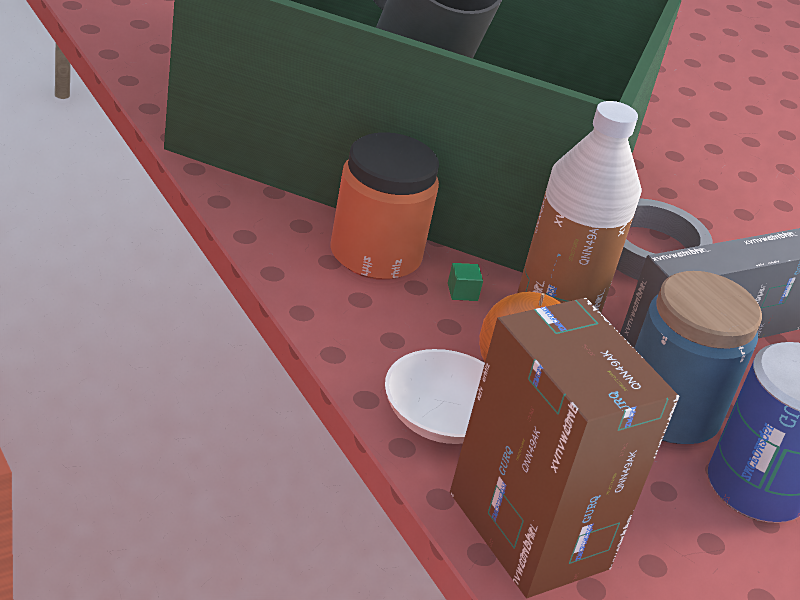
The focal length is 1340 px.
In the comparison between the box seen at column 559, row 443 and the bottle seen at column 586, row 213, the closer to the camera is the box.
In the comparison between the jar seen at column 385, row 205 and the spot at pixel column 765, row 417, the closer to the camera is the spot at pixel column 765, row 417.
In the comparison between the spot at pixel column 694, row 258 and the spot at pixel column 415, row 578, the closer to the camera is the spot at pixel column 694, row 258.
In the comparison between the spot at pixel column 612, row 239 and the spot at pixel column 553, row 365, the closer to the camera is the spot at pixel column 553, row 365.
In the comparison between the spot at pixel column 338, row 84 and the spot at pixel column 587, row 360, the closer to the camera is the spot at pixel column 587, row 360.
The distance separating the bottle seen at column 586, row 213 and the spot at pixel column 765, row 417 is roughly 20 cm.
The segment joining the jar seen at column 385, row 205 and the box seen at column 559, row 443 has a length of 32 cm.
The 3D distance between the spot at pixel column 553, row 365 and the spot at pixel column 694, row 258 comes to 29 cm.
